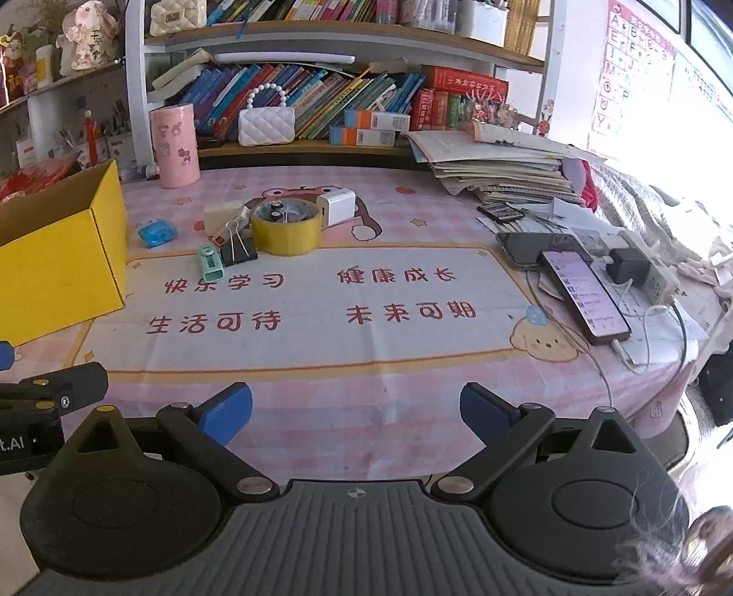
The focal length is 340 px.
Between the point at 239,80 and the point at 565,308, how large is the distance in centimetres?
77.3

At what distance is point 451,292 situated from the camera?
1.214 ft

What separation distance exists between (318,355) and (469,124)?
56.4 cm

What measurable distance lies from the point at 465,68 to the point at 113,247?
0.99 meters

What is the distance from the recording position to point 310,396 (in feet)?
0.83

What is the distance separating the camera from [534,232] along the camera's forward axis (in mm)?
461

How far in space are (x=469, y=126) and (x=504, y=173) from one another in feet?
0.41

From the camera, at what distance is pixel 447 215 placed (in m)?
0.53

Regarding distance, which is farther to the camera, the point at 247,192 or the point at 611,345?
the point at 247,192

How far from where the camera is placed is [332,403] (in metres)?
0.25

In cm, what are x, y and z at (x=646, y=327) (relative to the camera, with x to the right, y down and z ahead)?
(38.5, 3.0, 32.9)

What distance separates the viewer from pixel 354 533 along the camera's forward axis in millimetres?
43

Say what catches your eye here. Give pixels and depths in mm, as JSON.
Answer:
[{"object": "blue packet", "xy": [158, 234], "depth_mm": 401}, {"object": "binder clip", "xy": [237, 252], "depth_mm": 383}]

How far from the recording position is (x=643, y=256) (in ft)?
1.25

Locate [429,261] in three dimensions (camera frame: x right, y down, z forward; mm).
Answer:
(92, -54, 415)

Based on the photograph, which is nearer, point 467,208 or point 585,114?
point 467,208

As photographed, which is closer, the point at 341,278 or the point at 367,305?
the point at 367,305

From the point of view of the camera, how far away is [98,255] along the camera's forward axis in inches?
10.26
